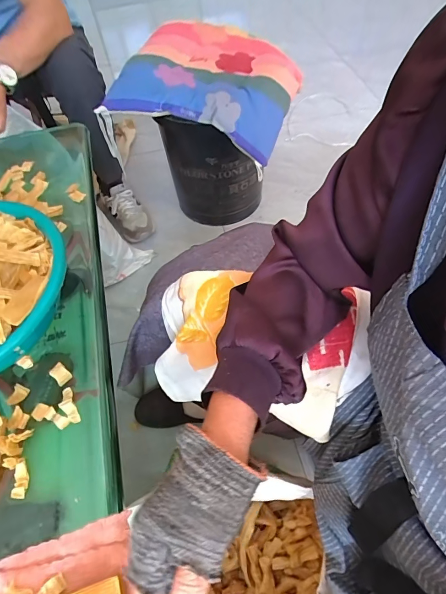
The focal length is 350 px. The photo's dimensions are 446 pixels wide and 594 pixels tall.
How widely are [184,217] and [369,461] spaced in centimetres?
106.8

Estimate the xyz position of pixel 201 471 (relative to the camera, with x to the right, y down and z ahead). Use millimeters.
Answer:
(-15, 118, 235)

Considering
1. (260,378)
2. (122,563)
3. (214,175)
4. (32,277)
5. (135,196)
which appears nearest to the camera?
(260,378)

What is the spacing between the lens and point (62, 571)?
1.020ft

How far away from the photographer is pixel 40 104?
46.47 inches

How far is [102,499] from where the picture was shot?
2.133ft

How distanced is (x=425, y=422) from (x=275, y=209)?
3.595 ft

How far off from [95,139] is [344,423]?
86.6 centimetres

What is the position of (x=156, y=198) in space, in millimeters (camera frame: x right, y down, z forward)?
(-259, -383, 1345)

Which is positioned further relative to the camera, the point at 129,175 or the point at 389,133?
the point at 129,175

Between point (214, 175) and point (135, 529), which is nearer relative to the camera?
point (135, 529)

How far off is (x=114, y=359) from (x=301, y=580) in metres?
0.65

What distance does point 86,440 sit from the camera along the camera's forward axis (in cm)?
68.2

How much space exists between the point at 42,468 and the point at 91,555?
0.37m

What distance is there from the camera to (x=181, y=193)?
1130 mm

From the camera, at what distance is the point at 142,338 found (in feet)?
2.31

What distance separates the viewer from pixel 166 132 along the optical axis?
90.2cm

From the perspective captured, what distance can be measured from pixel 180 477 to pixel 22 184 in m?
0.60

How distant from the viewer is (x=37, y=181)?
0.62 metres

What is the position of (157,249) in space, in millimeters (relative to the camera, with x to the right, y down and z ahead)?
(-216, -157, 1146)

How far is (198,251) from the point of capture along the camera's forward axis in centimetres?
74.8

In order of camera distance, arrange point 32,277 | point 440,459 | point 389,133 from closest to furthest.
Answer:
point 440,459, point 389,133, point 32,277

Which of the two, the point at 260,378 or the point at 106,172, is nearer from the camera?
the point at 260,378
